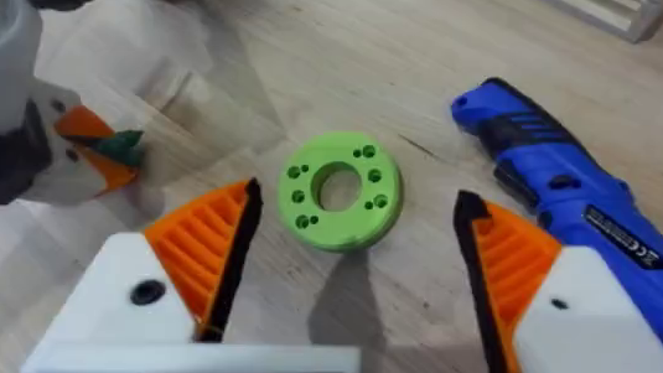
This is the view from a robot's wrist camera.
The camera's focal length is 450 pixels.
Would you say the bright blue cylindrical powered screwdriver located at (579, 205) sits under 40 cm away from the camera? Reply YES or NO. YES
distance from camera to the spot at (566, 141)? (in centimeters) 27.5 cm
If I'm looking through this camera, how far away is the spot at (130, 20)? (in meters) 0.452 m
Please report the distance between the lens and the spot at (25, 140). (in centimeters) 27.9 cm
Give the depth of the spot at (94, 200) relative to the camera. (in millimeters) 396 mm
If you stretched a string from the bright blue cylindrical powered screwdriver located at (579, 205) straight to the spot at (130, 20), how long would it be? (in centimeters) 43.1 cm
